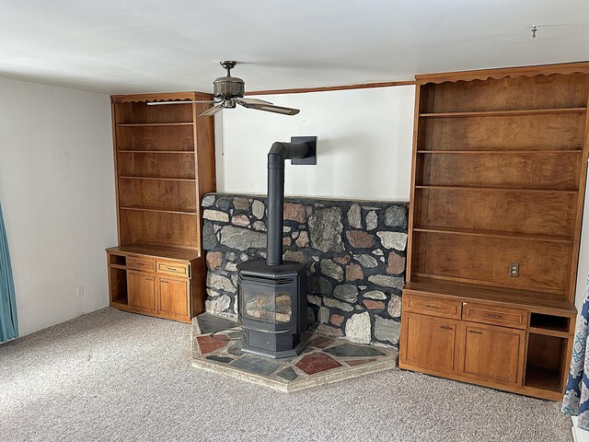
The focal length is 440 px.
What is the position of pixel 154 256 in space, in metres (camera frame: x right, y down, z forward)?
(-1.58, 0.40, 4.90)

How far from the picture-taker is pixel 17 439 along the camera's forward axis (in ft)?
9.38

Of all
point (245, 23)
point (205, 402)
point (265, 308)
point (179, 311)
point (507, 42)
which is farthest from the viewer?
point (179, 311)

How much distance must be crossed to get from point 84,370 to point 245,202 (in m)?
2.16

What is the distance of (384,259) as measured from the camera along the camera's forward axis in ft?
13.3

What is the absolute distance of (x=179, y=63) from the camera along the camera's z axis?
10.4 ft

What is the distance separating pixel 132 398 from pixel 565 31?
3747 millimetres

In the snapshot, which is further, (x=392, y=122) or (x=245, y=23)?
(x=392, y=122)

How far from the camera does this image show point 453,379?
3674mm

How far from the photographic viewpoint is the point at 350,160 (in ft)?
14.1

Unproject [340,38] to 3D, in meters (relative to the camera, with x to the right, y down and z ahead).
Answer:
(0.26, -1.03, 2.47)

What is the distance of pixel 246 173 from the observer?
488 cm

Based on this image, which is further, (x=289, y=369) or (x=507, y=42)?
(x=289, y=369)

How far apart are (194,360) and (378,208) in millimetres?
2151

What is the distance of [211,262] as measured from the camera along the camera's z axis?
4918mm

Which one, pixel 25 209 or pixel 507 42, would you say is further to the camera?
pixel 25 209

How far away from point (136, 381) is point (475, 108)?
146 inches

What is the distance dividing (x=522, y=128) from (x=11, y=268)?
190 inches

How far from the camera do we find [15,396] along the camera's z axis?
3.36 metres

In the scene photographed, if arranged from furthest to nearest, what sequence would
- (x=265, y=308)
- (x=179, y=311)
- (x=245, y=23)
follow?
1. (x=179, y=311)
2. (x=265, y=308)
3. (x=245, y=23)

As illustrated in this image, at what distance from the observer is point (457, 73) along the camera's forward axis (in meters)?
3.51

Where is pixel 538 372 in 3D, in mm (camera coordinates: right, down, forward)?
(2048, 1269, 3654)

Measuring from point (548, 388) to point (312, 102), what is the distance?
3.25 meters
